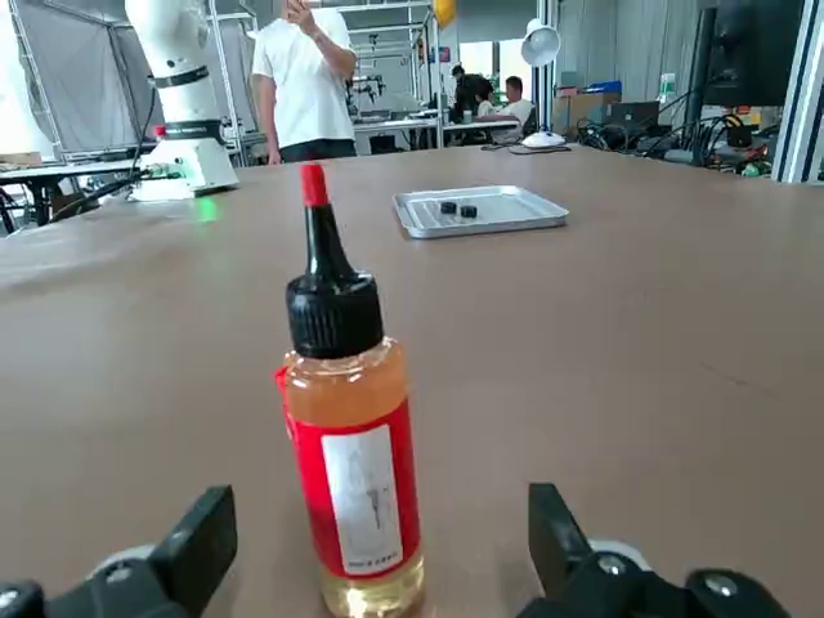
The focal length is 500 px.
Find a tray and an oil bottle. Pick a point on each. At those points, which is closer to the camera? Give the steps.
Tray: pixel (515, 219), depth ≈ 56.6 cm
Oil bottle: pixel (352, 477), depth ≈ 12.7 cm
Depths: 12.7 < 56.6
Answer: oil bottle
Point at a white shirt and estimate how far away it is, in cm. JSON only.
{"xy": [301, 77], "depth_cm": 227.3}
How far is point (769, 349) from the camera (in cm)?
27.8
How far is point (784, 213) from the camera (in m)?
0.561
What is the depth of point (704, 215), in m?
0.577
